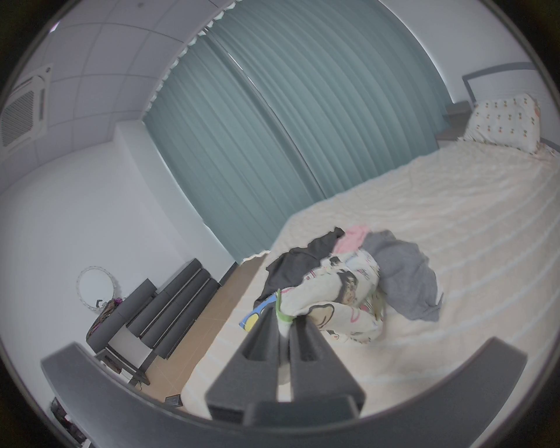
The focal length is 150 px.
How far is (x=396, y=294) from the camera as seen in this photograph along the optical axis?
10.01 inches

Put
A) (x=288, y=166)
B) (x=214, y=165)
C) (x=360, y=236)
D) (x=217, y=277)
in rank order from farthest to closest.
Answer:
(x=217, y=277) > (x=214, y=165) > (x=288, y=166) > (x=360, y=236)

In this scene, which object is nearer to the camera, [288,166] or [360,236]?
[360,236]

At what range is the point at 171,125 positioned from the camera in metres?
1.52

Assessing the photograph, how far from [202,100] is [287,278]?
200.9 centimetres

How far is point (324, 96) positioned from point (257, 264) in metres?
2.03

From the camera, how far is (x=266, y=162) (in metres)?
1.51

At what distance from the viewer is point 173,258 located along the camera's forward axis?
6.086 ft

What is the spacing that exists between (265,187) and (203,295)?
4.995ft

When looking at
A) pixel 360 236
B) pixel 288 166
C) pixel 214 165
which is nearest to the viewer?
pixel 360 236

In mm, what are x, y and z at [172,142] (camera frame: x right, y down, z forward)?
(-1499, -1122, 1644)

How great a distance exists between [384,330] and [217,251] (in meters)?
2.25

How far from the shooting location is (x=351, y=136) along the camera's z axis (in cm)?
116.3

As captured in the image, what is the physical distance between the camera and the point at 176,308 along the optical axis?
51.20 inches

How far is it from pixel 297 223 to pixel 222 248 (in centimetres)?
155.3

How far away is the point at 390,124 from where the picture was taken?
100.0 centimetres

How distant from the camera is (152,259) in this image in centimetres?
159.8

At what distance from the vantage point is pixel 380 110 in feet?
3.17

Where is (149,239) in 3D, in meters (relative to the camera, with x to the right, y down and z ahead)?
(-1.801, 0.215, 1.654)

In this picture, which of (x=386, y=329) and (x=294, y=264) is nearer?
(x=386, y=329)

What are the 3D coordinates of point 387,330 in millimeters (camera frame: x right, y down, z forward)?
(233, 231, 240)

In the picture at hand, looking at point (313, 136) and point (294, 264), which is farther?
point (313, 136)

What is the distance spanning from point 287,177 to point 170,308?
187.6 cm
